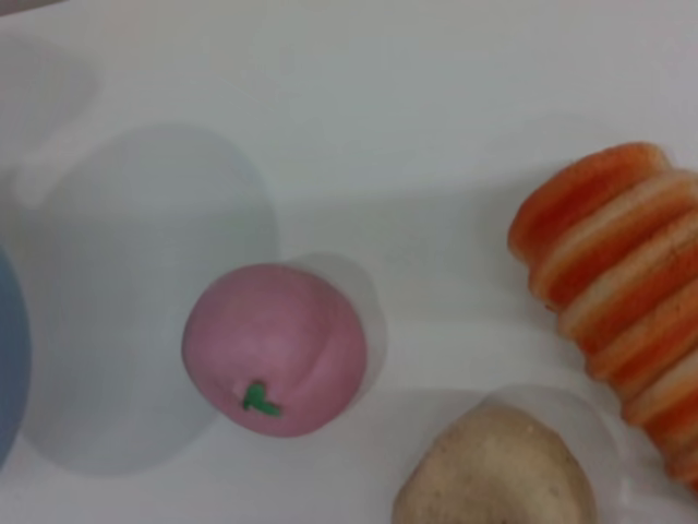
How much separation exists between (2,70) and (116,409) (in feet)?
0.703

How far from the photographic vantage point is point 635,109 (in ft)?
0.781

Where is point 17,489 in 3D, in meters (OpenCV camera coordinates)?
(-0.150, 0.100, 0.295)

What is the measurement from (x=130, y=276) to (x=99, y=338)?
0.031 meters

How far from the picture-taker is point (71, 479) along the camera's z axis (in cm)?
28.6

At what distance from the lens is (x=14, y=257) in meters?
0.332

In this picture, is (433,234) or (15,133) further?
(15,133)

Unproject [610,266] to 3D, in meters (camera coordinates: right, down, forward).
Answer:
(0.073, 0.001, 0.192)

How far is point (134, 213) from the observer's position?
31.1cm

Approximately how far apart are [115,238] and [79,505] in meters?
0.118

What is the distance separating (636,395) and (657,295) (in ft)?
0.100

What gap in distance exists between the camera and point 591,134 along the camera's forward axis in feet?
0.792

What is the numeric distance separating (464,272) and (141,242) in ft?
0.497

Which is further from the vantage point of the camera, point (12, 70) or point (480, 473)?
point (12, 70)

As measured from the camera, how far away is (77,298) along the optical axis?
31.0 cm

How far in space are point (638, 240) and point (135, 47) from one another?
265mm

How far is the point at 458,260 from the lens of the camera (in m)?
0.248

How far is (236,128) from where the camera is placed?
302mm

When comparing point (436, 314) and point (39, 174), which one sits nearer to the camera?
point (436, 314)

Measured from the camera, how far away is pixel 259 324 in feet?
0.709

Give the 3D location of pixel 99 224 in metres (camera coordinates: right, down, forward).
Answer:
(-0.122, -0.019, 0.317)
